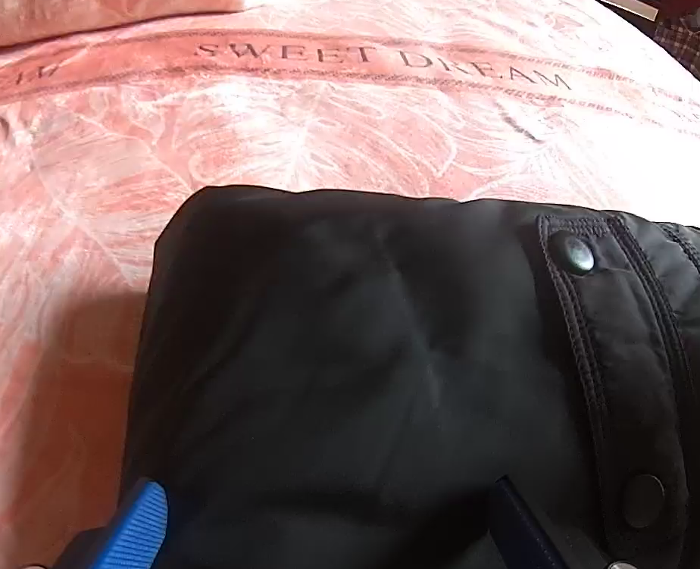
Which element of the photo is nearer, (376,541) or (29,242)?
(376,541)

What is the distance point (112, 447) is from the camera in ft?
0.61

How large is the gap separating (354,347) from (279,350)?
0.02 m

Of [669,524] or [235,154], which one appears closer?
[669,524]

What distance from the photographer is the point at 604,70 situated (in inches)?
21.03

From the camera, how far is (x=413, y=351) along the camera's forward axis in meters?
0.13

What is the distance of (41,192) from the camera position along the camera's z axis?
0.28 metres

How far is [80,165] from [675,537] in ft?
1.33

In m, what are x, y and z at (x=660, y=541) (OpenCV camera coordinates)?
(0.099, 0.075, 0.104)

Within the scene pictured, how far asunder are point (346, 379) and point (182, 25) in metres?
0.55

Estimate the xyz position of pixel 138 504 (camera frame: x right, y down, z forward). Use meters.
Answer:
(-0.050, 0.051, 0.093)

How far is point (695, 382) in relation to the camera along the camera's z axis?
130 mm

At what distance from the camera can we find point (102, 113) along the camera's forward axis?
352 mm

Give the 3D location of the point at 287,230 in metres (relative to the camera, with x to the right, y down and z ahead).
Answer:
(-0.021, -0.019, 0.160)

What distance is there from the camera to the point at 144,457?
4.79 inches

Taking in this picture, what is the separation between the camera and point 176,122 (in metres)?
0.34

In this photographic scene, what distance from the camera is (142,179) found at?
294 millimetres

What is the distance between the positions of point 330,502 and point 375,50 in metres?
0.47

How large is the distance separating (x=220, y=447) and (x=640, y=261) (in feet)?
0.52

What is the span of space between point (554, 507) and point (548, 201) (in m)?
0.26

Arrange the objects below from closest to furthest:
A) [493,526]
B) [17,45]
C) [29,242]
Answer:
[493,526]
[29,242]
[17,45]

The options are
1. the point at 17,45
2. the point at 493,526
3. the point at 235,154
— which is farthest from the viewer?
the point at 17,45

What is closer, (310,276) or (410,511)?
(410,511)
